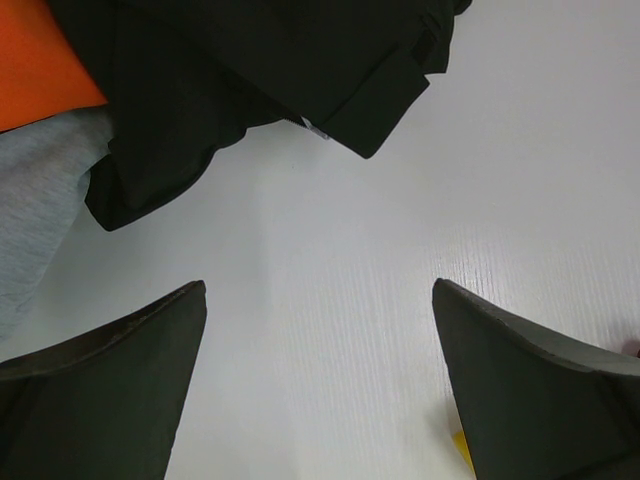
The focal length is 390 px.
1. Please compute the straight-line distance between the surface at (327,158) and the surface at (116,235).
Roughly 19 centimeters.
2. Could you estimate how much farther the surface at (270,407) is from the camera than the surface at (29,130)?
Roughly 9 centimeters.
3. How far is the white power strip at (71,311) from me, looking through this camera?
White power strip not visible.
